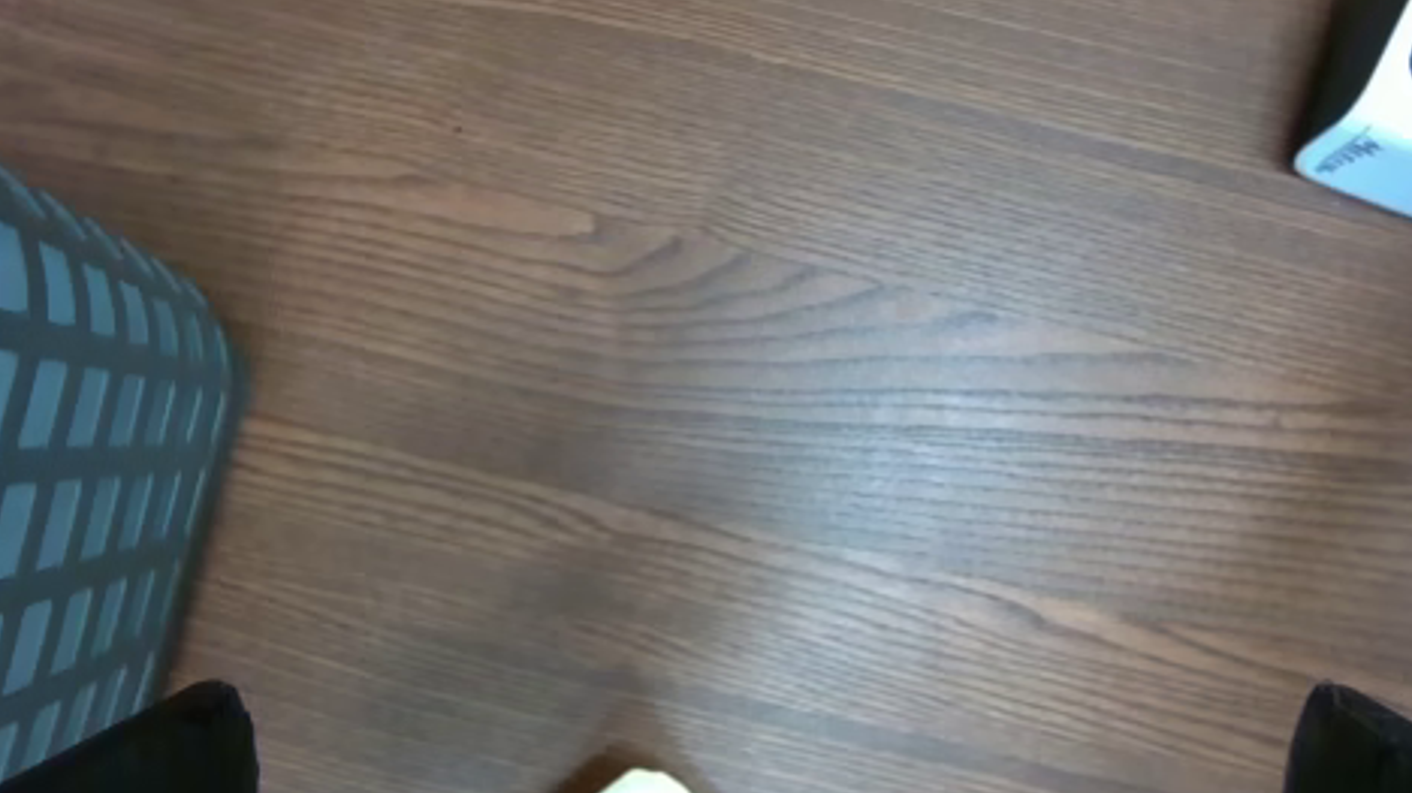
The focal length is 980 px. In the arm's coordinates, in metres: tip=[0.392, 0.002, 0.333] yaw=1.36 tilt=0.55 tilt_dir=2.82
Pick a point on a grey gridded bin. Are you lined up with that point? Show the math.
Grey gridded bin: pixel (10, 360)
Spot straight below the gripper: (697, 538)
Error right in the picture ≈ -0.176 m
Error up in the picture ≈ 0.052 m
Picture right, in the arm's axes = (cos(yaw), sin(yaw)) = (cos(1.36), sin(1.36)) = (0.209, 0.978)
Picture up, in the arm's axes = (-sin(yaw), cos(yaw)) = (-0.978, 0.209)
Move = error right * picture right + error up * picture up = -0.176 * (0.209, 0.978) + 0.052 * (-0.978, 0.209) = (-0.088, -0.161) m
Target = tip + move = (0.392, 0.002) + (-0.088, -0.161) = (0.304, -0.159) m
Length of the move = sqrt((-0.088)^2 + (-0.161)^2) = 0.183 m
Lined up (within 0.02 m)? 0.183 >= 0.02, so no
